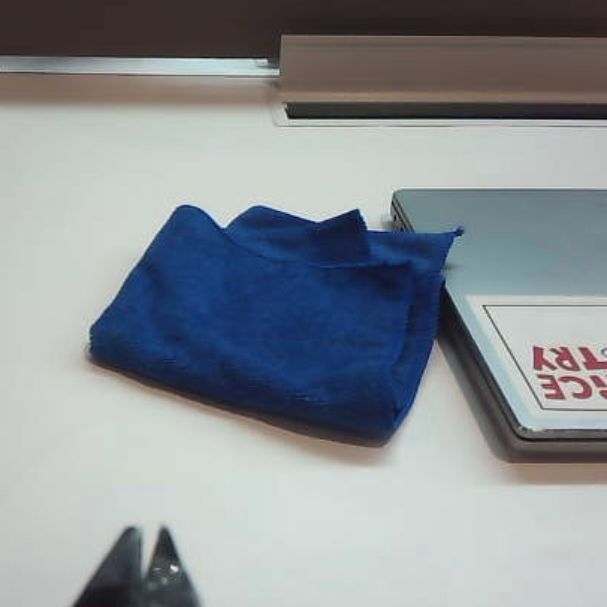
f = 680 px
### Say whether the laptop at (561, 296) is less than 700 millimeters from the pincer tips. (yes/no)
Yes.

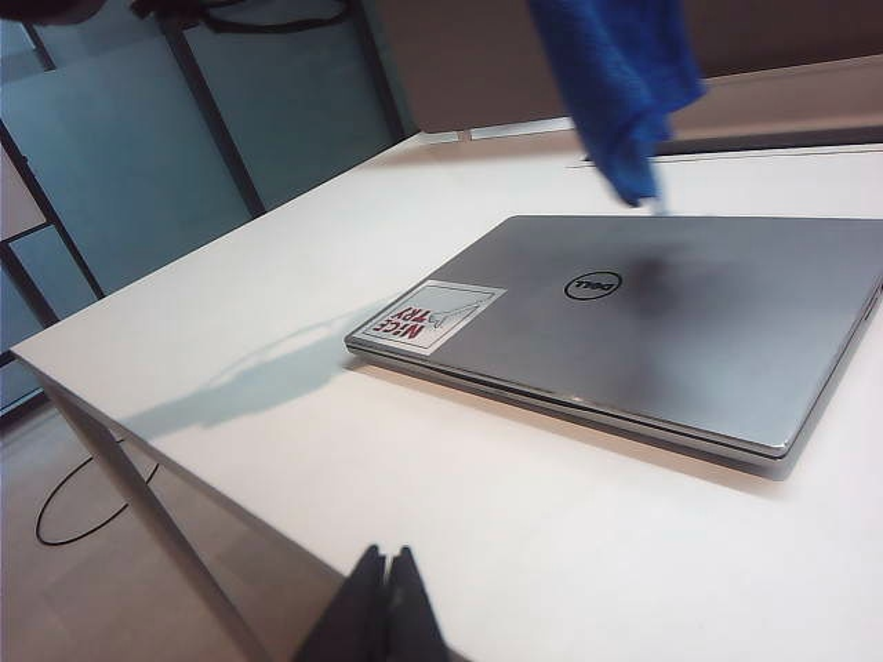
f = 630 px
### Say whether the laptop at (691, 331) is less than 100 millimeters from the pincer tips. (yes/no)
No.

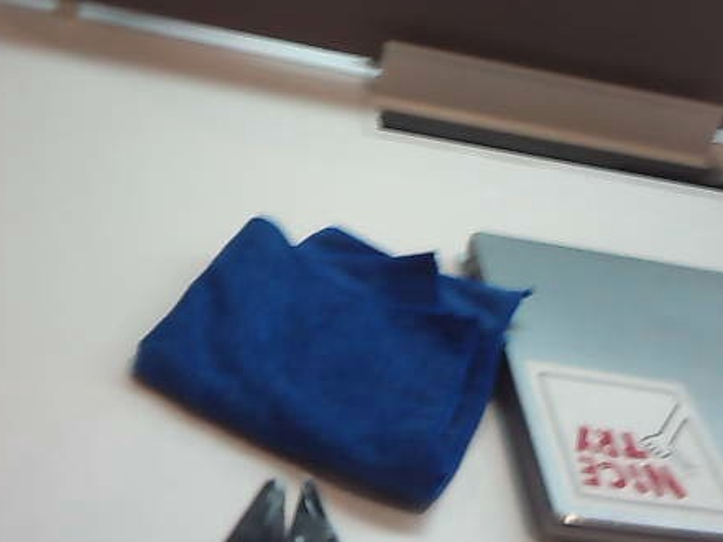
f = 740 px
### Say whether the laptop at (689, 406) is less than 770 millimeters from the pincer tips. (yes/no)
Yes.

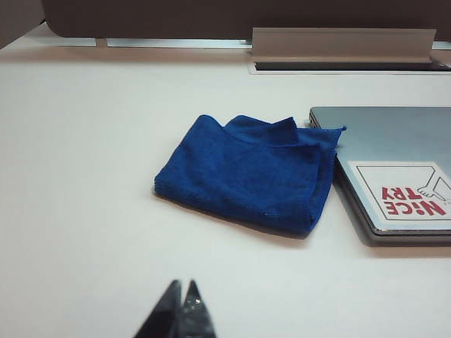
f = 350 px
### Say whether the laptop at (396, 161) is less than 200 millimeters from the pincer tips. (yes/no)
No.

